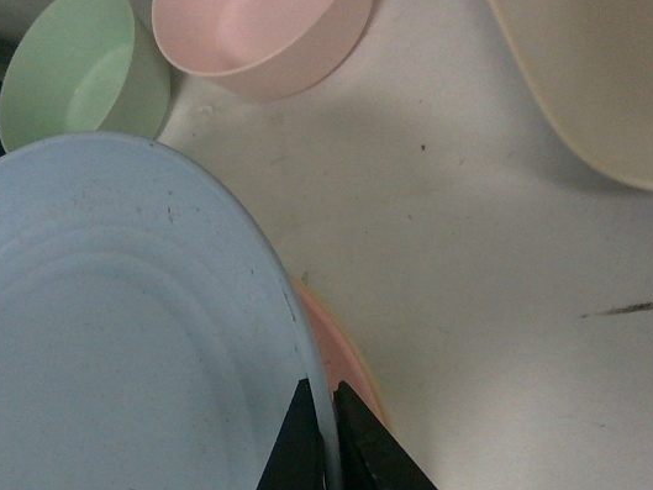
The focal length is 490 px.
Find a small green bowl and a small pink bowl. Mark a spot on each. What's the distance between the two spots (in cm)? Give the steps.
Small green bowl: at (82, 69), depth: about 33.1 cm
Small pink bowl: at (256, 26), depth: about 27.0 cm
Offset in the image plane: about 11.9 cm
Depth offset = 33.1 - 27.0 = 6.1 cm
Distance = sqrt(offset in the image plane^2 + depth offset^2) = sqrt(11.9^2 + 6.1^2) = 13.4 cm
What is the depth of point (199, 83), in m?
0.293
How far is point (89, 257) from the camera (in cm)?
16.5
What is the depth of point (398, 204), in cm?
21.7
